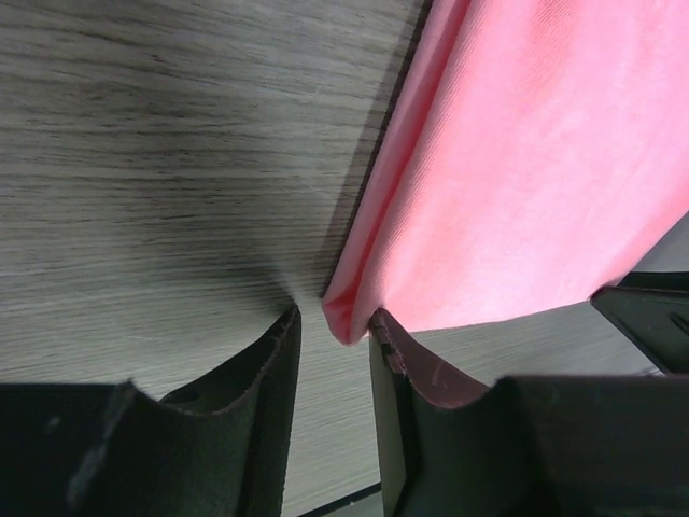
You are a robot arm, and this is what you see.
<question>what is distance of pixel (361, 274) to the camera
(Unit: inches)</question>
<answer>5.5</answer>
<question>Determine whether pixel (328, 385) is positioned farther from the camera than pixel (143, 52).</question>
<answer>Yes.</answer>
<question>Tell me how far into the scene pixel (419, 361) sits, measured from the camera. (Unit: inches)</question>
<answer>3.6</answer>
